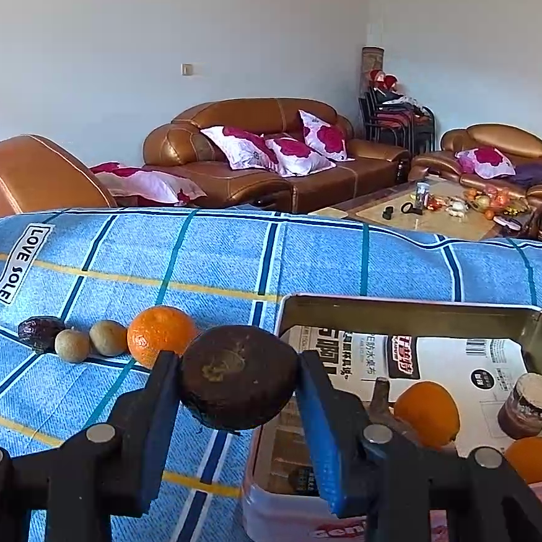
<question>What width must the gripper clear to close on the dark round fruit at 238,384?</question>
<answer>3.4 cm.</answer>
<question>How far are the dark round fruit at 238,384 and the tin at 417,313 from each other?</question>
<answer>18.8 cm.</answer>
<question>What is the depth value of the dark round fruit at 238,384?</question>
<answer>10.3 cm.</answer>
